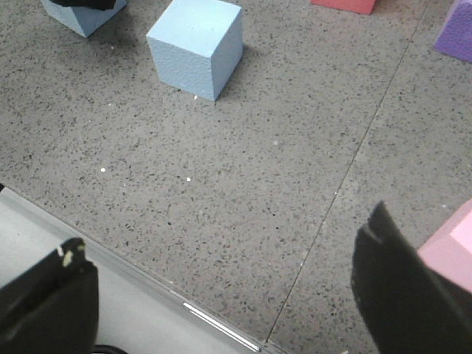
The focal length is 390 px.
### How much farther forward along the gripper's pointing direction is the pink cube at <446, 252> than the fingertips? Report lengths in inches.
Around 4.3 in

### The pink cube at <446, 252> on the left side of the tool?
No

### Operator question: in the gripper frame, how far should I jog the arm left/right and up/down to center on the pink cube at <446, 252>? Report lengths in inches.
Right: 5.4 in, then down: 2.7 in

